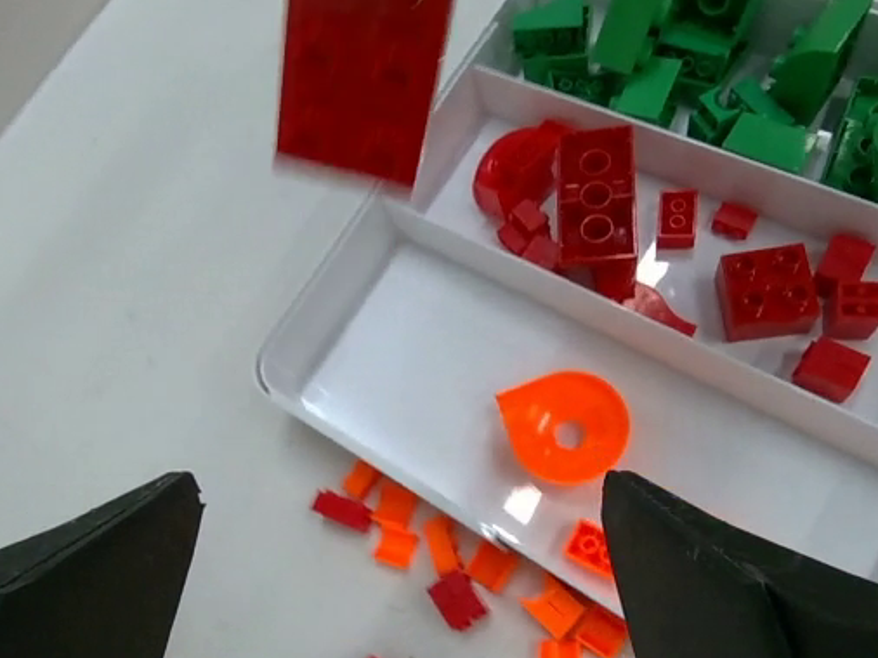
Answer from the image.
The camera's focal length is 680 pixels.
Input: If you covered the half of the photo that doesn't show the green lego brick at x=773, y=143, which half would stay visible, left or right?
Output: right
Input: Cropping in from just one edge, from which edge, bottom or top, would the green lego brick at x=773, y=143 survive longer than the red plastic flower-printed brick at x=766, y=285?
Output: bottom
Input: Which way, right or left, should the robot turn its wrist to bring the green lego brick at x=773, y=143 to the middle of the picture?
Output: right
